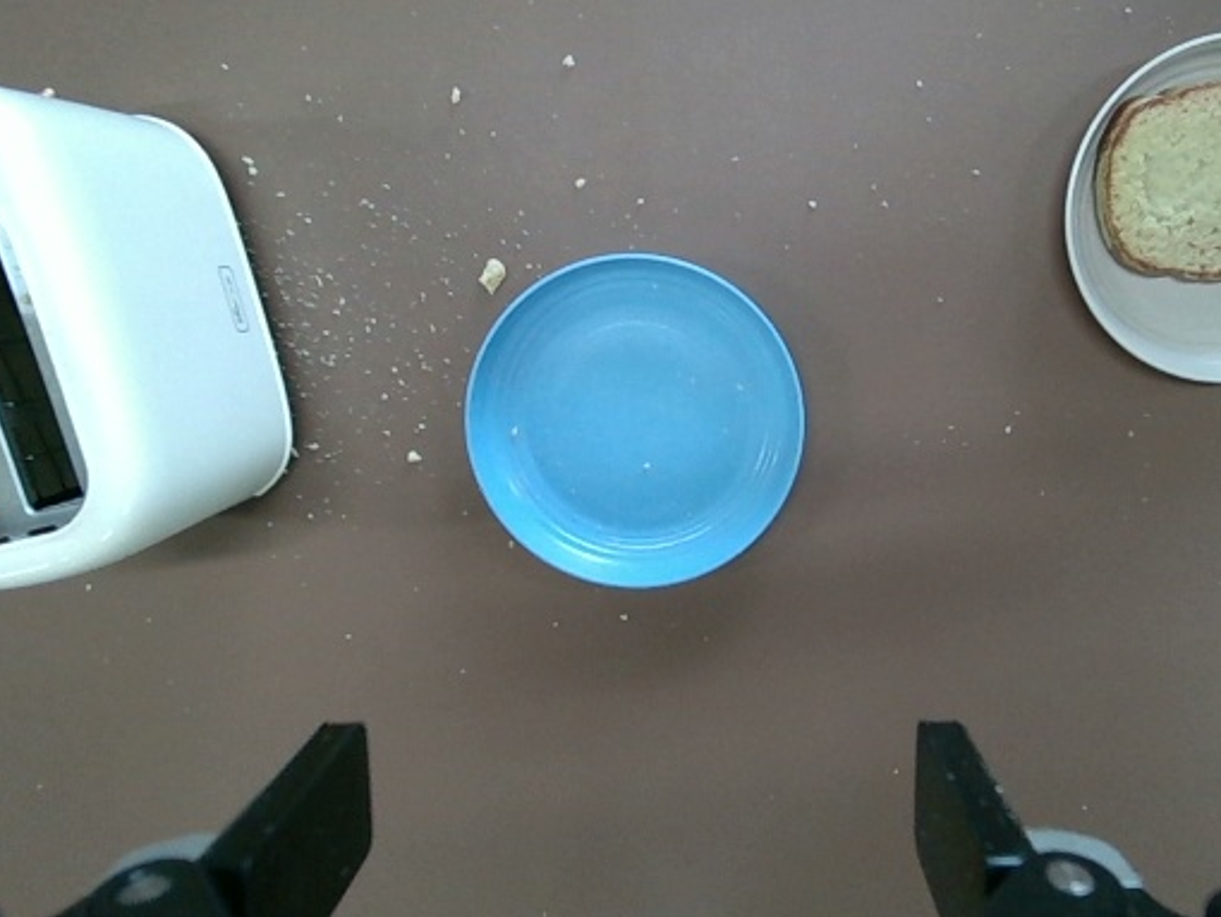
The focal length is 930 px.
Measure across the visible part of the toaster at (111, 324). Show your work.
Actual size ≈ 22.6 cm
Opposite edges: (111, 111), (111, 561)
Size in pixels = 561 - 111 = 450 px
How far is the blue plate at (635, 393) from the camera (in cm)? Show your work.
Actual size ≈ 19.7 cm
Opposite edges: (468, 420), (803, 420)
Size in pixels = 803 - 468 = 335 px
Distance from the camera = focal length × actual size / size in pixels = 930 × 19.7 / 335 = 54.7 cm
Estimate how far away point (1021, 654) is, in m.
0.588
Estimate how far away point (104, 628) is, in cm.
58.6
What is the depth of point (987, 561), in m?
0.580
